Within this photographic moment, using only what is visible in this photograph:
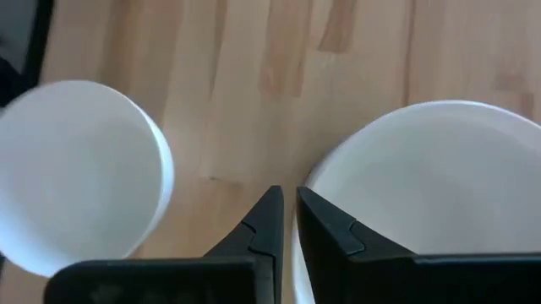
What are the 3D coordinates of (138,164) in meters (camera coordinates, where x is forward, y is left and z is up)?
(0.269, 0.128, -0.012)

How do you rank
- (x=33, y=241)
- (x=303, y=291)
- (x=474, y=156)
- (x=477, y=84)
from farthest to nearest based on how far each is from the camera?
(x=477, y=84)
(x=33, y=241)
(x=474, y=156)
(x=303, y=291)

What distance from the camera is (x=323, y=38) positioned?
27.4cm

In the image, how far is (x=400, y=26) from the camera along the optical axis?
0.888ft

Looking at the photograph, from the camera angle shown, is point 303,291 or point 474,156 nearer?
point 303,291

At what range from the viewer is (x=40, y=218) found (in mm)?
255

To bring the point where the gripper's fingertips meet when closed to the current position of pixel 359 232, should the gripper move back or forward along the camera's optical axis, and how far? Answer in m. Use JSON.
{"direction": "back", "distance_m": 0.039}

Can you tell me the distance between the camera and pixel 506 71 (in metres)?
0.263

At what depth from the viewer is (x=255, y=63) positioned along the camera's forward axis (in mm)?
276

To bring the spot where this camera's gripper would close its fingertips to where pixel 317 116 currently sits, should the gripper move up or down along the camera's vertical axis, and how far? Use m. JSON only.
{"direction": "up", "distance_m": 0.052}

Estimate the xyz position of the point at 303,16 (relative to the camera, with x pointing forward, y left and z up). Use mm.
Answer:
(276, -35, 136)

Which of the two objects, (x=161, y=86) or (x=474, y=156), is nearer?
(x=474, y=156)

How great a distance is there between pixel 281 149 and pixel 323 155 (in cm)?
4.1

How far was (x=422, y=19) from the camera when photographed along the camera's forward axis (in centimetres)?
27.0

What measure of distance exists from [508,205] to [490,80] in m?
0.156

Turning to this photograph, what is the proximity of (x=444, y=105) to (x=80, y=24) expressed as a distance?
345mm

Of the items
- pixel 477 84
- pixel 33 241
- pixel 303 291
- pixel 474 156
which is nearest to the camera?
pixel 303 291

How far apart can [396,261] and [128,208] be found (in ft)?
0.908

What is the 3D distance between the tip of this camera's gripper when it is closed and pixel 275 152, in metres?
0.161

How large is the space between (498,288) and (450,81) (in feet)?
0.926

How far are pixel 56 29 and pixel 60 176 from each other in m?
0.157

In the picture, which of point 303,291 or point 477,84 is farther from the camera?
point 477,84

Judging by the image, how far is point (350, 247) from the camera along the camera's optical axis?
63 millimetres

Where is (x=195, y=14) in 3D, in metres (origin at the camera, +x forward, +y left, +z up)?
(0.283, 0.076, 0.141)

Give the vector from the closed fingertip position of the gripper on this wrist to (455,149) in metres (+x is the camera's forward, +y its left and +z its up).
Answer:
(0.058, -0.103, 0.020)

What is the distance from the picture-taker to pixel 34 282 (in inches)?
10.80

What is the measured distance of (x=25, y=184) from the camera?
252 millimetres
